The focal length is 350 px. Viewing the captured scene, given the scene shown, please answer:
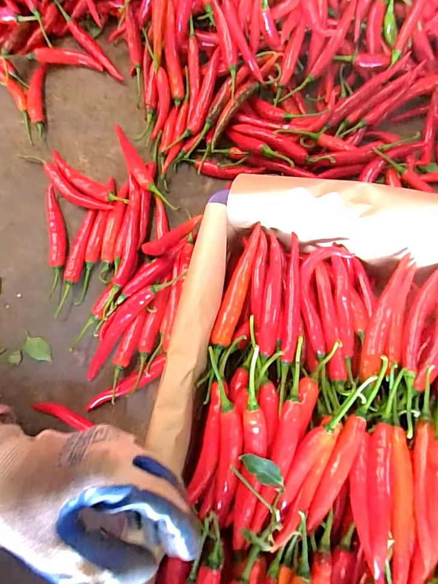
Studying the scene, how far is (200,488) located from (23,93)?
1.988 feet

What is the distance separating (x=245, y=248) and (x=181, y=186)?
191mm

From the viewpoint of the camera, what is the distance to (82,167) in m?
0.519

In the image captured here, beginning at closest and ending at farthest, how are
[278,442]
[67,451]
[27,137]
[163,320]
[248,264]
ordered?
[67,451] < [278,442] < [248,264] < [163,320] < [27,137]

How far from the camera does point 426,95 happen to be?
0.489m

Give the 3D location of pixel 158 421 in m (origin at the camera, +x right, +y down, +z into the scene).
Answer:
(-0.050, 0.107, 0.292)

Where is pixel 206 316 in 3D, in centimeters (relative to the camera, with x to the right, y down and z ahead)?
(-1.2, 2.2, 32.5)

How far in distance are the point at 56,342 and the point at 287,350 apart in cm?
29.6

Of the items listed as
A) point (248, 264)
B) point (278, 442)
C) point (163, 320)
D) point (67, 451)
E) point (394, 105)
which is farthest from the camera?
point (394, 105)

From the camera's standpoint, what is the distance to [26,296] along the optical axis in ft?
1.524

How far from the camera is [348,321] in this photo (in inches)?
13.90

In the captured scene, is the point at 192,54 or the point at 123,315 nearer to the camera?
the point at 123,315

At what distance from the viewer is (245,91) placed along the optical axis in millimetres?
473

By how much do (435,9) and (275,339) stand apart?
1.639ft

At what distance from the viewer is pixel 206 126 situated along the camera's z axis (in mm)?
489

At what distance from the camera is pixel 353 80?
1.758ft

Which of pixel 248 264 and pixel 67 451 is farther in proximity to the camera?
pixel 248 264

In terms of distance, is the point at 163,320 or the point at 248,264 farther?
the point at 163,320

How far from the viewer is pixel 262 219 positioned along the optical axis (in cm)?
35.7

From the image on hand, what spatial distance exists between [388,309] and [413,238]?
72 mm

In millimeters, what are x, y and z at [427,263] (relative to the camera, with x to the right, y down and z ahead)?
(211, -29, 357)

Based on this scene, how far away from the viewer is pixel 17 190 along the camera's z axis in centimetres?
51.0

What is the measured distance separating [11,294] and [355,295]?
42.8 centimetres
